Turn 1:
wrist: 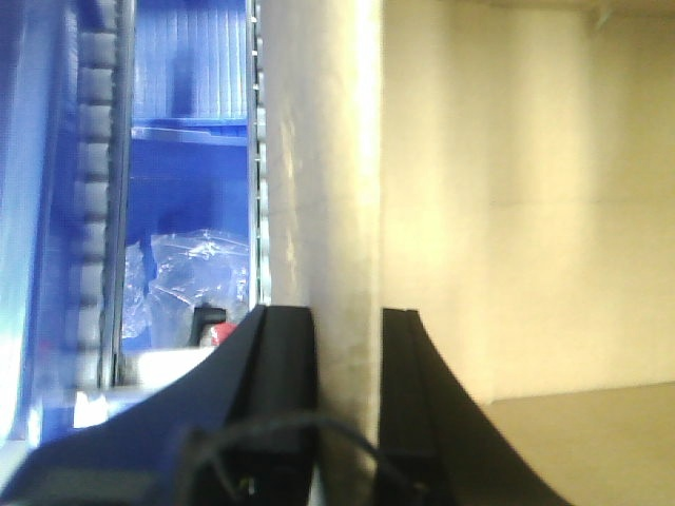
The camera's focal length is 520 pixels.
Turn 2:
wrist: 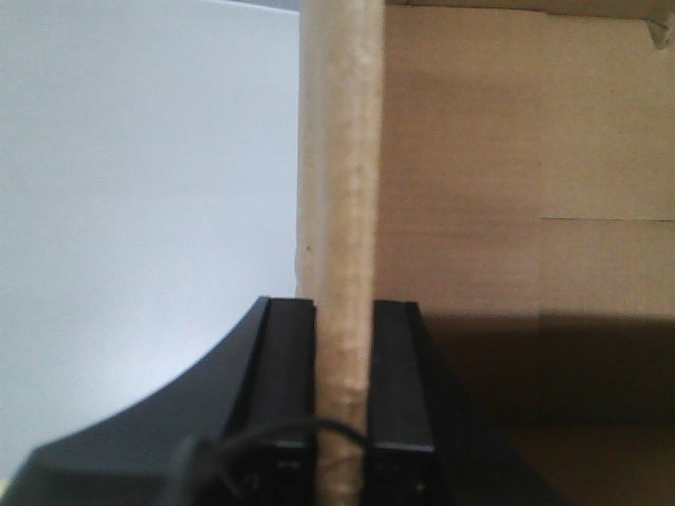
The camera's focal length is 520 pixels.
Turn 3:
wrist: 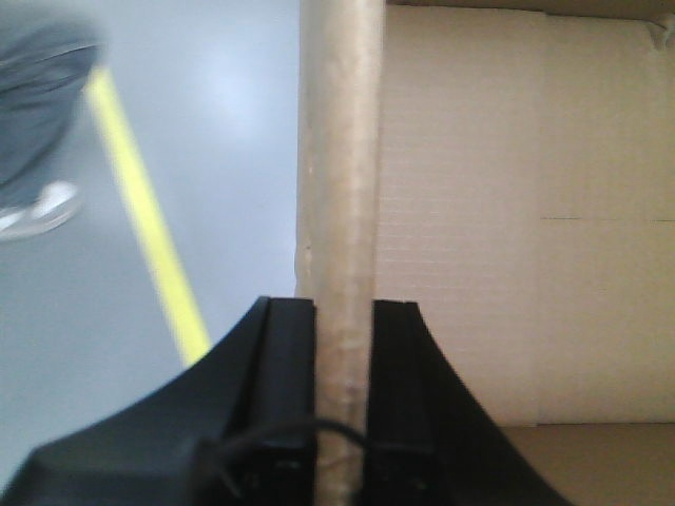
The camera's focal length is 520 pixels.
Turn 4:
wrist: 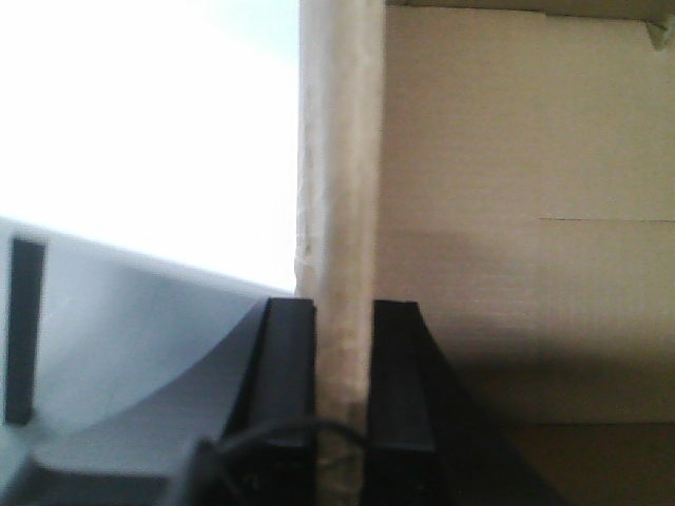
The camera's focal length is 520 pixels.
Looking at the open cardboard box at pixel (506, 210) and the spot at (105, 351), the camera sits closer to the open cardboard box at pixel (506, 210).
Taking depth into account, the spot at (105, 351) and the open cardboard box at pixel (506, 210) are 0.979 m apart.
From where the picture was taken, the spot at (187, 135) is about 0.419 m away.
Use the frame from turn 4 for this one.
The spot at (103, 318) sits 1.076 m from the camera.
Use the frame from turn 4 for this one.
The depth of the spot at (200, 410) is 0.072 m.
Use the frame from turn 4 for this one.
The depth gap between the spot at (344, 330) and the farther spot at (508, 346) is 0.213 m.
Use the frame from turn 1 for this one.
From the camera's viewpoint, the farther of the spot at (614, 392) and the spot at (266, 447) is the spot at (614, 392).
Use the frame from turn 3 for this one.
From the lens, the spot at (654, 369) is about 0.330 m away.
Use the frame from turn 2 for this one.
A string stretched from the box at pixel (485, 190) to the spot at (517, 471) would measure 0.282 m.
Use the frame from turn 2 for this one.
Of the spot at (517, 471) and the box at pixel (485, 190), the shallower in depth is the spot at (517, 471).
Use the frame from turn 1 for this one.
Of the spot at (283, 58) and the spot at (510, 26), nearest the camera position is the spot at (283, 58).
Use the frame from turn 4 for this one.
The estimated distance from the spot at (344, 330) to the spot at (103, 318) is 1.102 m.
